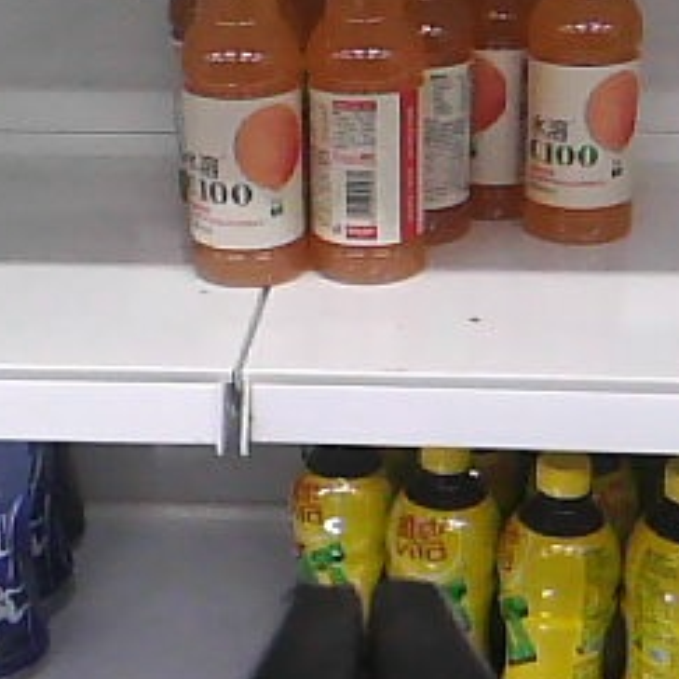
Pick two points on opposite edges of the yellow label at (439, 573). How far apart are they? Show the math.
Real size ~ 6.0 cm
Edges: (388, 569), (491, 577)
Apparent size = sqrt((491 - 388)**2 + (577 - 569)**2) = 103 px
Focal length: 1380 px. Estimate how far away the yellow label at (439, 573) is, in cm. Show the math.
Distance = focal length * real size / apparent size = 1380 * 6.0 / 103 = 80.4 cm
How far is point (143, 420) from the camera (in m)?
0.653
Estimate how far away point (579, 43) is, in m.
0.750
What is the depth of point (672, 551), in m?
0.742
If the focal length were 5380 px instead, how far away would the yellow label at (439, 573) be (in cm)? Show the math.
Distance = focal length * real size / apparent size = 5380 * 6.0 / 103 = 313.4 cm
